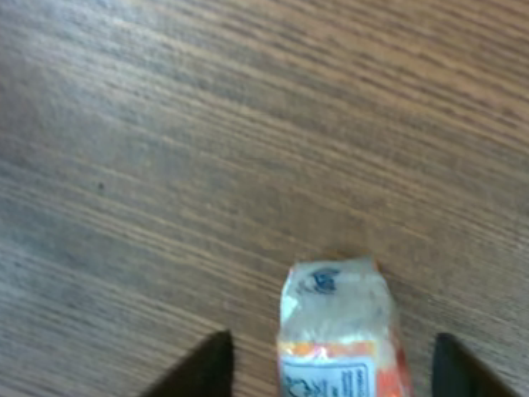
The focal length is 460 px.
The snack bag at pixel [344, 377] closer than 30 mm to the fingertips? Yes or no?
Yes.
